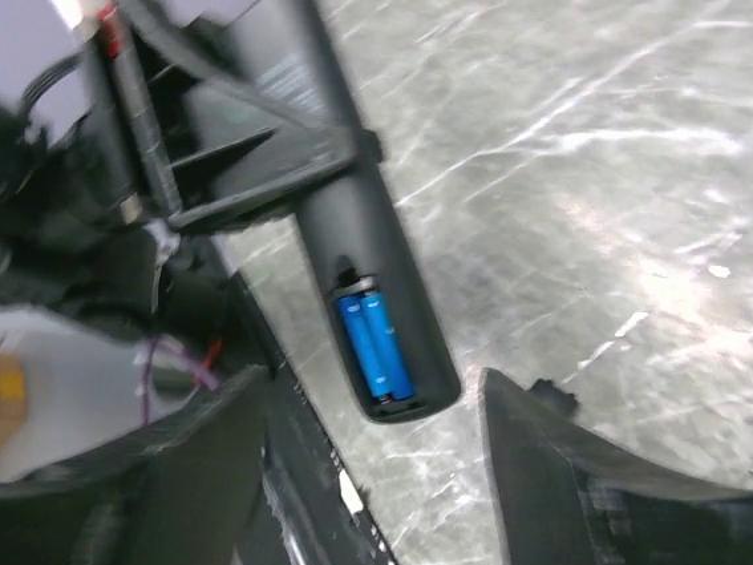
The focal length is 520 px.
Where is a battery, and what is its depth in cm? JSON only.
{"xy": [349, 306], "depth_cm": 20.9}
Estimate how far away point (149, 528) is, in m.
0.079
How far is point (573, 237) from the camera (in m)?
0.321
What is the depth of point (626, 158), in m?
0.314
